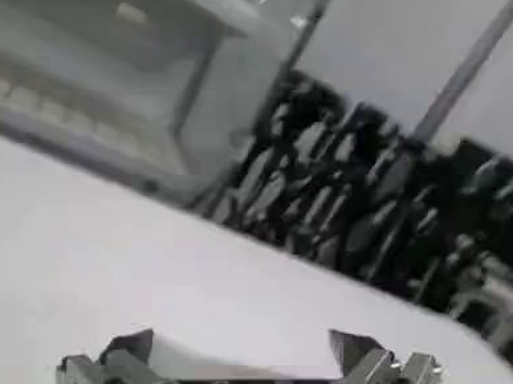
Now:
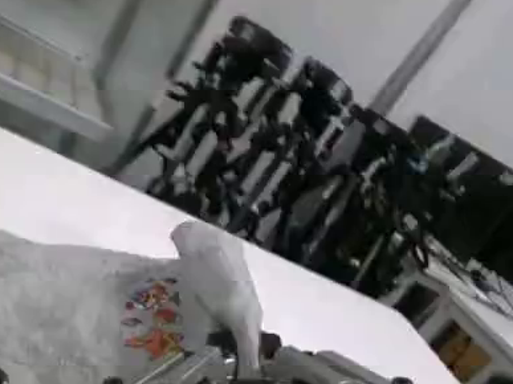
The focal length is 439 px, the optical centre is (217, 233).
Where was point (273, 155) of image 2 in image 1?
[331, 189]
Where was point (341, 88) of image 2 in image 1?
[389, 124]
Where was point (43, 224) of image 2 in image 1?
[200, 270]
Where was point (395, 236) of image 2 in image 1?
[450, 257]
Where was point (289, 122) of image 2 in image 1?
[344, 159]
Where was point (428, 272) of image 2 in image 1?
[487, 289]
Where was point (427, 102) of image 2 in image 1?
[469, 125]
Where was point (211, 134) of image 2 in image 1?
[280, 176]
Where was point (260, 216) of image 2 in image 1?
[321, 243]
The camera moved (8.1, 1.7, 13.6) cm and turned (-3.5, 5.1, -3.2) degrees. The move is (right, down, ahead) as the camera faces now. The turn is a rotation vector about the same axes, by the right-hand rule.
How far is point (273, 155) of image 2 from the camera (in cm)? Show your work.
In image 1: (331, 189)
Lens distortion: small
With the camera's turn undone = (331, 189) rotated by (3.5, -5.1, 3.2) degrees = (294, 168)
Parallax in x = 294 − 273 = 21 px
Pixels from centre = 294 − 217 = 77 px
Depth = (focal length × move right − pixels from centre × move ahead) ÷ parallax = (439 × 8.1 − 77 × 13.6) ÷ 21 = (3555.9 − 1047.2) ÷ 21 = 2508.7 ÷ 21 = 119.5 cm
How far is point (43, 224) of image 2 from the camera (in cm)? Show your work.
In image 1: (200, 270)
Lens distortion: small
With the camera's turn undone = (200, 270) rotated by (3.5, -5.1, 3.2) degrees = (159, 241)
Parallax in x = 159 − 43 = 116 px
Pixels from centre = 159 − 217 = -58 px
Depth = (focal length × move right − pixels from centre × move ahead) ÷ parallax = (439 × 8.1 − (-58) × 13.6) ÷ 116 = (3555.9 − (-788.8)) ÷ 116 = 4344.7 ÷ 116 = 37.5 cm
